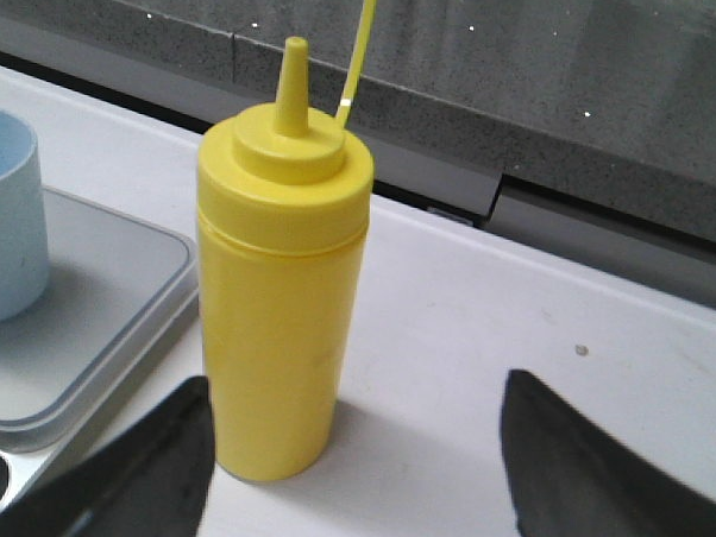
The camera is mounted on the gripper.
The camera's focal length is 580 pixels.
[request] I need the actual distance from the spot at (94,242) to the spot at (385,450), not the on-screen one. Use centimetres.
[reply] 19.8 centimetres
[request] how about the spot at (385,450), is it farther than 68 centimetres from the camera
[reply] no
[request] Find the distance between the spot at (610,338) and the camera. Use centimetres.
[reply] 39.1 centimetres
[request] If you measured from the camera, would the spot at (472,200) or the spot at (94,242) be closer?
[reply] the spot at (94,242)
[request] Is the spot at (73,207) more in the foreground than the spot at (395,61)?
[reply] yes
